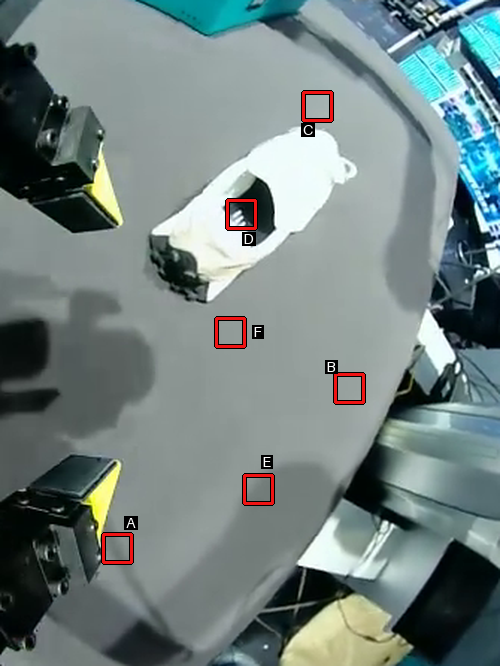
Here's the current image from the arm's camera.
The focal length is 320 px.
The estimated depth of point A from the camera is 26.4 centimetres.
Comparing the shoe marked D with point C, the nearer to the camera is the shoe marked D.
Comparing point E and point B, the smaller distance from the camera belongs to point E.
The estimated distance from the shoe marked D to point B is 26.8 centimetres.
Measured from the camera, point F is 33.8 centimetres away.
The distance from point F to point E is 19.0 centimetres.
